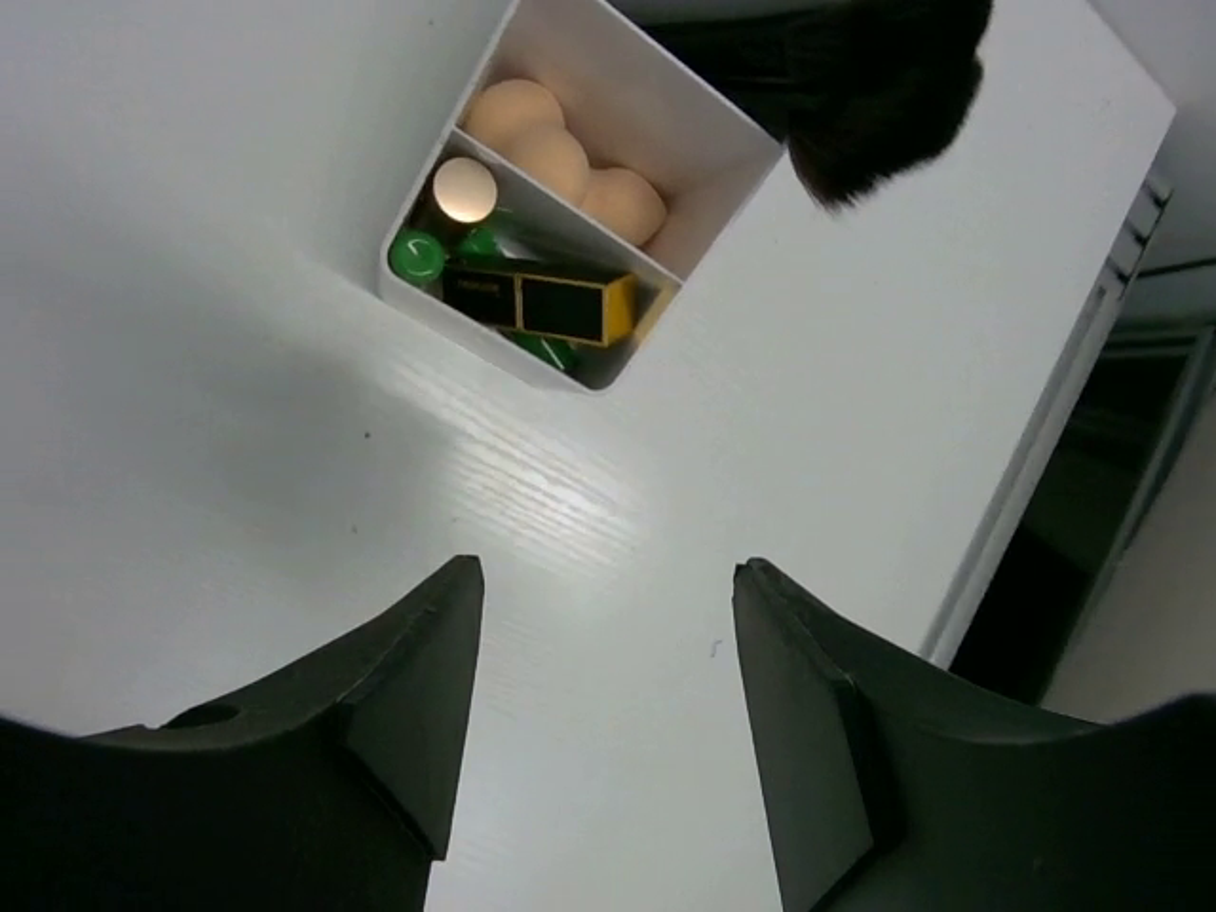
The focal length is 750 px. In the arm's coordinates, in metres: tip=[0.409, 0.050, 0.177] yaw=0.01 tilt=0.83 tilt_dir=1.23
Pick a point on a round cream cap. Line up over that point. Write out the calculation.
Round cream cap: pixel (466, 187)
Going straight down, the gripper lands at: (455, 478)
Gap right in the image ≈ -0.007 m
Gap up in the image ≈ 0.103 m
Image right, in the arm's axes = (cos(yaw), sin(yaw)) = (cos(0.01), sin(0.01)) = (1.000, 0.010)
Image up, in the arm's axes = (-sin(yaw), cos(yaw)) = (-0.010, 1.000)
Move = gap right × image right + gap up × image up = -0.007 × (1.000, 0.010) + 0.103 × (-0.010, 1.000) = (-0.008, 0.103) m
Goal = tip + move = (0.409, 0.050) + (-0.008, 0.103) = (0.401, 0.153) m
Distance to move = √((-0.008)² + 0.103²) = 0.103 m
Lined up already (within 0.02 m)? 0.103 ≥ 0.02, so no
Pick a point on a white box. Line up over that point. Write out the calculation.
White box: pixel (741, 181)
Going straight down, the gripper lands at: (455, 478)
Gap right in the image ≈ 0.086 m
Gap up in the image ≈ 0.110 m
Image right, in the arm's axes = (cos(yaw), sin(yaw)) = (cos(0.01), sin(0.01)) = (1.000, 0.010)
Image up, in the arm's axes = (-sin(yaw), cos(yaw)) = (-0.010, 1.000)
Move = gap right × image right + gap up × image up = 0.086 × (1.000, 0.010) + 0.110 × (-0.010, 1.000) = (0.085, 0.111) m
Goal = tip + move = (0.409, 0.050) + (0.085, 0.111) = (0.494, 0.161) m
Distance to move = √(0.085² + 0.111²) = 0.140 m
Lined up already (within 0.02 m)? 0.140 ≥ 0.02, so no
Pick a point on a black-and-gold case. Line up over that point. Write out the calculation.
Black-and-gold case: pixel (561, 303)
Going straight down, the gripper lands at: (455, 478)
Gap right in the image ≈ 0.028 m
Gap up in the image ≈ 0.069 m
Image right, in the arm's axes = (cos(yaw), sin(yaw)) = (cos(0.01), sin(0.01)) = (1.000, 0.010)
Image up, in the arm's axes = (-sin(yaw), cos(yaw)) = (-0.010, 1.000)
Move = gap right × image right + gap up × image up = 0.028 × (1.000, 0.010) + 0.069 × (-0.010, 1.000) = (0.027, 0.069) m
Goal = tip + move = (0.409, 0.050) + (0.027, 0.069) = (0.436, 0.119) m
Distance to move = √(0.027² + 0.069²) = 0.074 m
Lined up already (within 0.02 m)? 0.074 ≥ 0.02, so no
